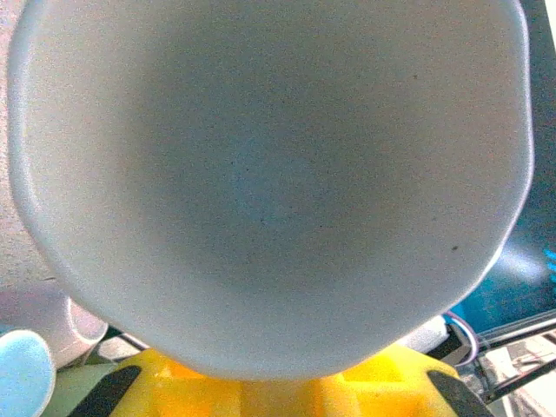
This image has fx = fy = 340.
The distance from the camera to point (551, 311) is seventy-eight centimetres.
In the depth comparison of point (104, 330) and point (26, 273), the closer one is point (104, 330).
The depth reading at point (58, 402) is twenty-six centimetres.
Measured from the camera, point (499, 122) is six centimetres away.
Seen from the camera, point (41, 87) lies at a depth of five centimetres.
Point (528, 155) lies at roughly five centimetres from the camera.
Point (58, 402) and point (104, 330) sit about six centimetres from each other.
